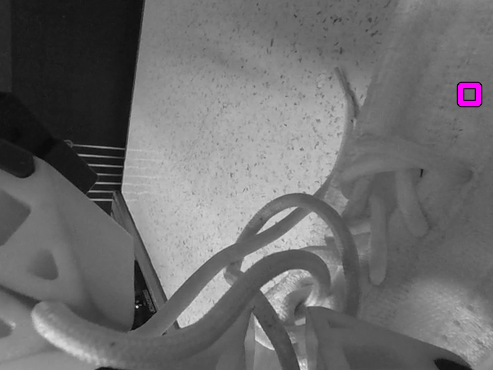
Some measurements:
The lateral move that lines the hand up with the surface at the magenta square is 5.8 cm to the right.
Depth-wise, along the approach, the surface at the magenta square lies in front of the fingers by 4.0 cm.
